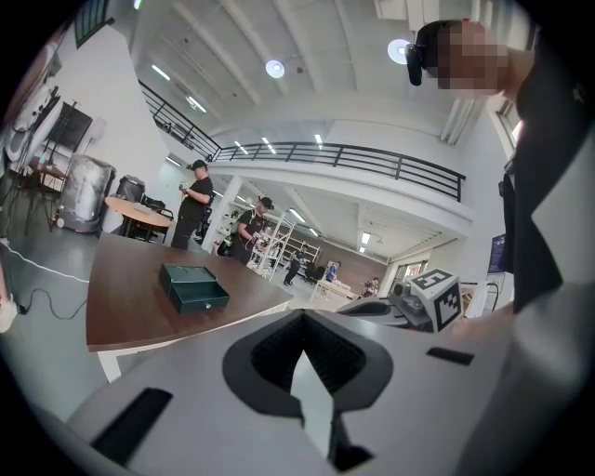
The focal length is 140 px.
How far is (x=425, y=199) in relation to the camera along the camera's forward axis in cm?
171.1

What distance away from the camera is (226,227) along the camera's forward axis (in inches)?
141.36

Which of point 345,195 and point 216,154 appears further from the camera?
point 216,154

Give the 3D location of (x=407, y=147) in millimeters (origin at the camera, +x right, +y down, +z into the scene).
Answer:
(2255, -1933, 2198)

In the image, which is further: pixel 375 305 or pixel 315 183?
pixel 315 183

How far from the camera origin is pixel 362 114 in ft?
9.022

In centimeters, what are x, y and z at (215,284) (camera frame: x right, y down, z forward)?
(-43.0, 22.7, 63.5)

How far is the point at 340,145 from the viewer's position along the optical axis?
2687 millimetres

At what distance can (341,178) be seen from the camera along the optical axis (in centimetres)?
234.5

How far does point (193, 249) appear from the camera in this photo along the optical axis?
3.289 meters

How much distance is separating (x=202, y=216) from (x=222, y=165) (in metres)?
3.097

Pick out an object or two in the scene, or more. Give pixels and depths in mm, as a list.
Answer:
- box [192, 288]: 520 mm

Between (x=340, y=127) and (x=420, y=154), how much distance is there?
6.506ft

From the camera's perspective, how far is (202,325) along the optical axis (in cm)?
40.0

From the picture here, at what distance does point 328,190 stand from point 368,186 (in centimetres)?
69.4

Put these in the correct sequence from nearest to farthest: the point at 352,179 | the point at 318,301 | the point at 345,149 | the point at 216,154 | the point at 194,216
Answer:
1. the point at 194,216
2. the point at 352,179
3. the point at 345,149
4. the point at 318,301
5. the point at 216,154

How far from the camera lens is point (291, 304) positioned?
3246 mm

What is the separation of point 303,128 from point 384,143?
3563 millimetres
